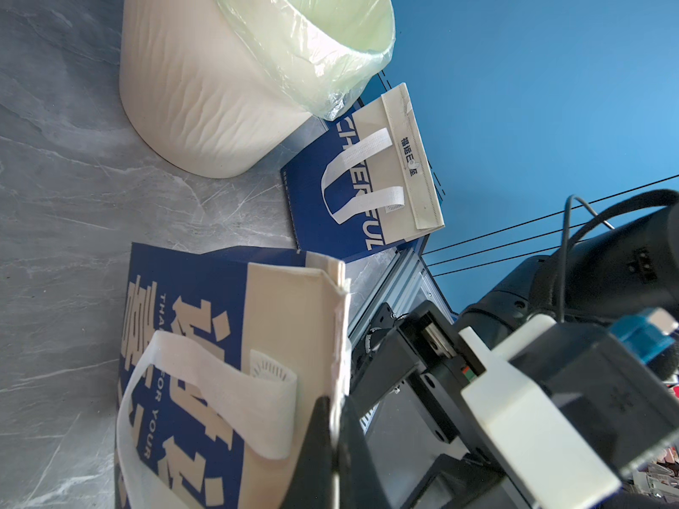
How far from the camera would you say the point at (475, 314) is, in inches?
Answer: Approx. 7.9 in.
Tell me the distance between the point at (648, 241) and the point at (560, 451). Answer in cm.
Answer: Approx. 11.6 cm.
